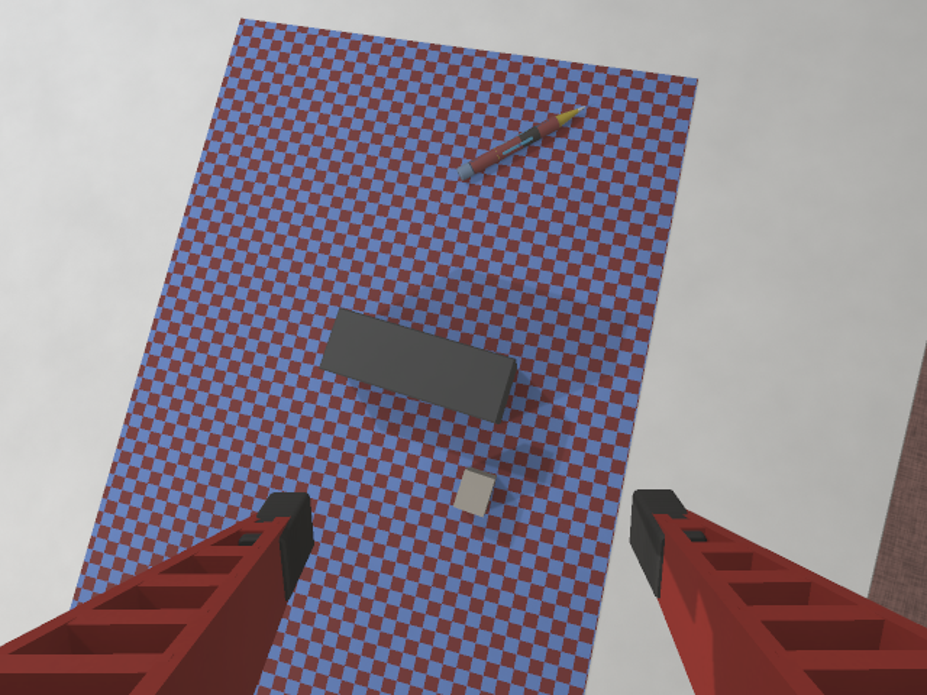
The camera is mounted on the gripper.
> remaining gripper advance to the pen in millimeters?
336 mm
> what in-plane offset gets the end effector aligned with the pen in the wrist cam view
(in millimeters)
right: 35 mm; up: 113 mm
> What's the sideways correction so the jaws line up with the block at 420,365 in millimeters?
left: 31 mm
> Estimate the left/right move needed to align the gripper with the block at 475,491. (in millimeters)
right: 5 mm
